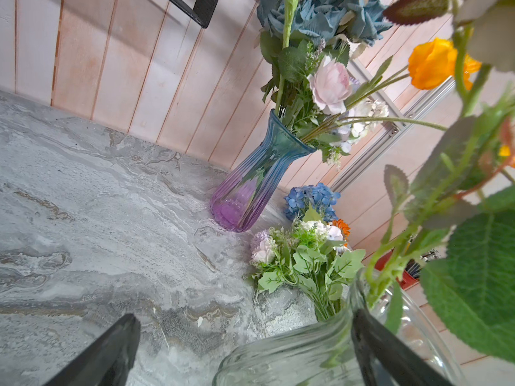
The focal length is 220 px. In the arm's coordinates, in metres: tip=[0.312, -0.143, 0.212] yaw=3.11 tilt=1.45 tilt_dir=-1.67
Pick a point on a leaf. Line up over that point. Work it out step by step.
Leaf: at (500, 334)
Going straight down, the gripper lands: below the picture
Offset right in the picture ≈ 0.069 m
Offset up in the picture ≈ -0.012 m (measured in the arm's xy plane; from this camera angle, the point appears above the landing spot)
Picture right, in the arm's axes = (cos(yaw), sin(yaw)) = (cos(3.11), sin(3.11)) = (-1.000, 0.032)
Picture up, in the arm's axes = (-sin(yaw), cos(yaw)) = (-0.032, -1.000)
Move = offset right · picture right + offset up · picture up = 0.069 · (-1.000, 0.032) + (-0.012) · (-0.032, -1.000) = (-0.069, 0.014) m
Goal = tip + move = (0.312, -0.143) + (-0.069, 0.014) = (0.243, -0.129) m
Length of the move = √((-0.069)² + 0.014²) = 0.070 m
Lined up before the move (within 0.02 m)? 0.070 ≥ 0.02, so no
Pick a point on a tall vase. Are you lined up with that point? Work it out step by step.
Tall vase: at (242, 195)
Going straight down, the gripper lands: below the picture
Offset right in the picture ≈ 0.064 m
Offset up in the picture ≈ 0.283 m
Picture right, in the arm's axes = (cos(yaw), sin(yaw)) = (cos(3.11), sin(3.11)) = (-1.000, 0.032)
Picture up, in the arm's axes = (-sin(yaw), cos(yaw)) = (-0.032, -1.000)
Move = offset right · picture right + offset up · picture up = 0.064 · (-1.000, 0.032) + 0.283 · (-0.032, -1.000) = (-0.073, -0.281) m
Goal = tip + move = (0.312, -0.143) + (-0.073, -0.281) = (0.239, -0.424) m
Length of the move = √((-0.073)² + (-0.281)²) = 0.290 m
Lined up (within 0.02 m)? 0.290 ≥ 0.02, so no
